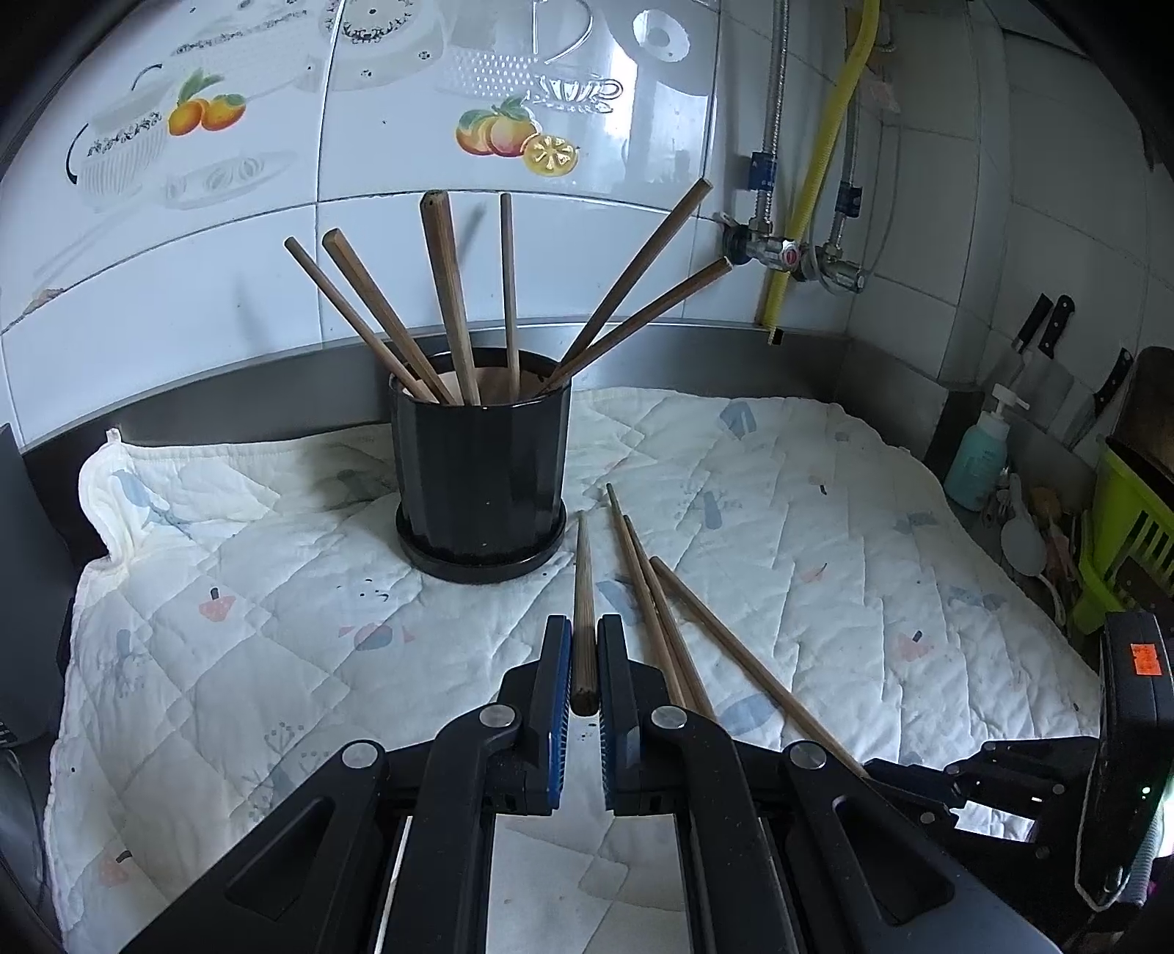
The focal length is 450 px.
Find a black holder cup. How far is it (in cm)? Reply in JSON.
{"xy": [478, 475], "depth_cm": 22.5}
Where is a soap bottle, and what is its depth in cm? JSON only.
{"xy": [968, 472], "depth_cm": 41.3}
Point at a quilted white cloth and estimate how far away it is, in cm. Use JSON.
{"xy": [254, 624], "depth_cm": 20.4}
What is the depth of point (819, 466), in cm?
42.1
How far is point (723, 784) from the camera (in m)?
0.062
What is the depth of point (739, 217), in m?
0.376
